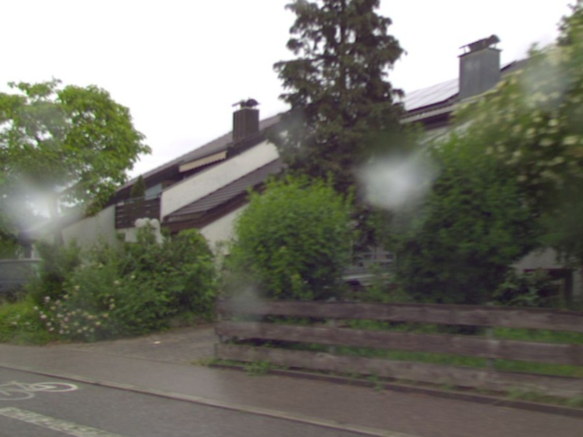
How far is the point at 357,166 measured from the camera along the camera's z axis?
15375 mm

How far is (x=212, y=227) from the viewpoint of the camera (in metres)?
20.1

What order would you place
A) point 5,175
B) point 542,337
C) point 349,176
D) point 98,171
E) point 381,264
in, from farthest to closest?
point 98,171
point 5,175
point 349,176
point 381,264
point 542,337

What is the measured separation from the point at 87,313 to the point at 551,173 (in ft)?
26.7

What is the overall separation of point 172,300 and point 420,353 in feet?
23.2

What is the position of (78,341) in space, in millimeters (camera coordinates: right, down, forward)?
(-3714, 2107, 12184)

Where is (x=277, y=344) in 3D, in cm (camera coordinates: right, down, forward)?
(-18, 155, 874)

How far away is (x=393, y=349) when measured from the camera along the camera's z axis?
7909 millimetres

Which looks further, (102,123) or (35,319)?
(102,123)

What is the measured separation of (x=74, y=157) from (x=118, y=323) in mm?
10225

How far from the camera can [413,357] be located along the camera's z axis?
7.20 metres

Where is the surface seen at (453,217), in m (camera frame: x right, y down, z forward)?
(1.87, -0.02, 7.96)

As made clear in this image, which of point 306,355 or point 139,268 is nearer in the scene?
point 306,355

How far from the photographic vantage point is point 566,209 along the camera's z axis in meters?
8.37

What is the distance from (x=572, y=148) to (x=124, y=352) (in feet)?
23.0

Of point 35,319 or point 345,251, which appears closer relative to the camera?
point 345,251

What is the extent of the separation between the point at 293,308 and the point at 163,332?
5.17m

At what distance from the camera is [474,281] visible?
27.7 feet

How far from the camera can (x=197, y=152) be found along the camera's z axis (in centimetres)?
2941

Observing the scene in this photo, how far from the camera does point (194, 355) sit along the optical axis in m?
10.2

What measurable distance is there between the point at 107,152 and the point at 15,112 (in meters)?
2.84

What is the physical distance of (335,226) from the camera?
932cm

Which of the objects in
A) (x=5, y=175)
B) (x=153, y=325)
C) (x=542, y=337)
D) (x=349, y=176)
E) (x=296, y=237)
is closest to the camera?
(x=542, y=337)
